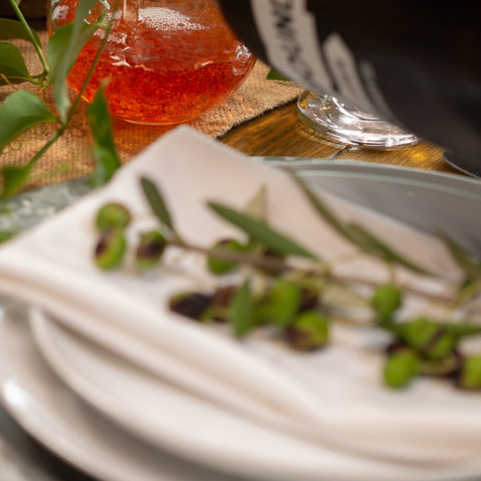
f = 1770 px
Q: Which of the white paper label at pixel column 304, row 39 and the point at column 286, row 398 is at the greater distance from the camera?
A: The white paper label at pixel column 304, row 39 is the more distant one.
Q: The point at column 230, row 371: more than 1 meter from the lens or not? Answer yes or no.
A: no
